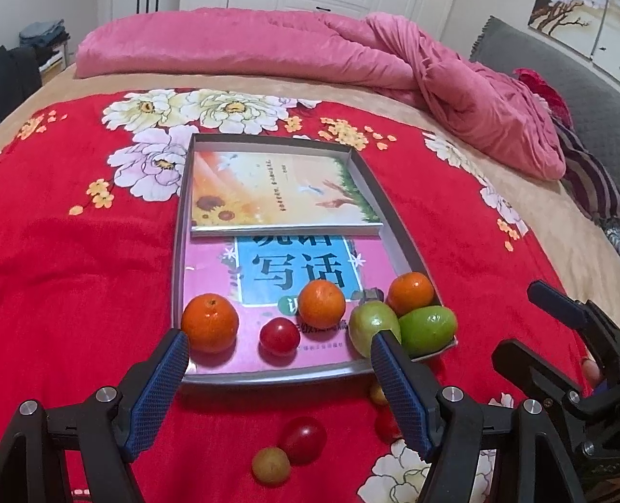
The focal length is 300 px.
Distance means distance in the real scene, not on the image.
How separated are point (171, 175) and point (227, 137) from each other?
8.8 cm

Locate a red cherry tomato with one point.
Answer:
(279, 335)

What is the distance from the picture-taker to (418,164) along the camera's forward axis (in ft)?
1.49

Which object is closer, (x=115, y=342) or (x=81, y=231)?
(x=115, y=342)

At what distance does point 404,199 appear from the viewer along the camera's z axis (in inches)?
15.21

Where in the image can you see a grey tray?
(270, 376)

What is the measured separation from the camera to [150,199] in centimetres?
27.5

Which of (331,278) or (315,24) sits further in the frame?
(315,24)

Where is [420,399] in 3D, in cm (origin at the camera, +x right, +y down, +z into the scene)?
(3.2, 4.2, 7.4)

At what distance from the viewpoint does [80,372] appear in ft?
0.52

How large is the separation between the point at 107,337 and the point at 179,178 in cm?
20.0

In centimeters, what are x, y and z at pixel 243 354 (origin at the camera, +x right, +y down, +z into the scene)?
(-4.8, 7.6, 20.7)

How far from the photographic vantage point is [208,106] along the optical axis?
1.406ft

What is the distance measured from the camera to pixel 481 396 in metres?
0.23

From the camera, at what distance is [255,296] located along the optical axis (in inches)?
9.56

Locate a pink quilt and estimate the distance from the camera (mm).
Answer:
(289,46), 607 mm

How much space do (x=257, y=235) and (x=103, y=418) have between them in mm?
235

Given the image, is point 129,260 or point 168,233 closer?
point 129,260

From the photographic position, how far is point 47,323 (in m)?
0.17
